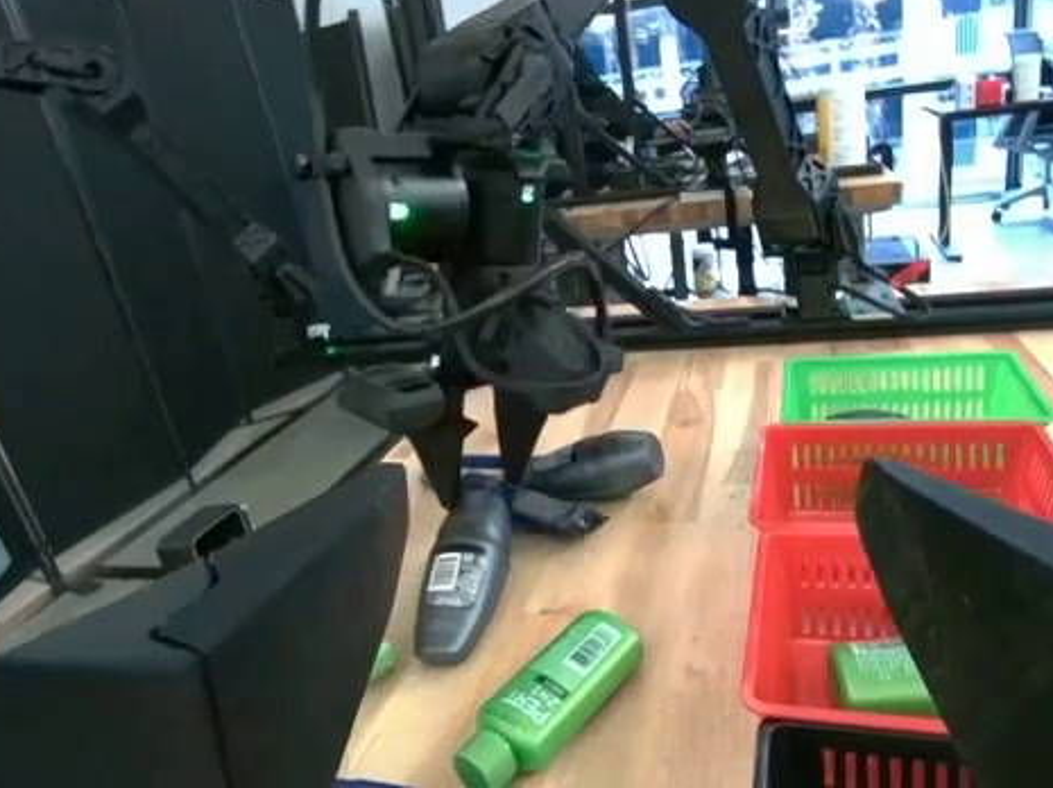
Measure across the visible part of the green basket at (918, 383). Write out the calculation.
Actual size ≈ 16.1 cm
Edges: (786, 387), (1036, 387)
Apparent size = 1036 - 786 = 250 px
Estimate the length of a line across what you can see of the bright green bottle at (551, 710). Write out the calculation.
Actual size ≈ 3.5 cm
Edges: (516, 675), (576, 734)
Apparent size = sqrt((576 - 516)^2 + (734 - 675)^2) = 84 px
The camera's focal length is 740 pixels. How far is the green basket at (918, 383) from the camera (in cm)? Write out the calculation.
Depth = focal length * actual size / apparent size = 740 * 16.1 / 250 = 47.7 cm
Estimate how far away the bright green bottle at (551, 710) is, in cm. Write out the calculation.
Depth = focal length * actual size / apparent size = 740 * 3.5 / 84 = 30.8 cm
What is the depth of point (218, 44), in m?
3.08
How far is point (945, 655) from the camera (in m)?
0.09
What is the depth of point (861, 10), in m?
4.16
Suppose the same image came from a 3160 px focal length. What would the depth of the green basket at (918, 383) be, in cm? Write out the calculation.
Depth = focal length * actual size / apparent size = 3160 * 16.1 / 250 = 203.5 cm
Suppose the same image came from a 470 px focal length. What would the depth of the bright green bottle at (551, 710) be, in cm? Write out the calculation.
Depth = focal length * actual size / apparent size = 470 * 3.5 / 84 = 19.6 cm
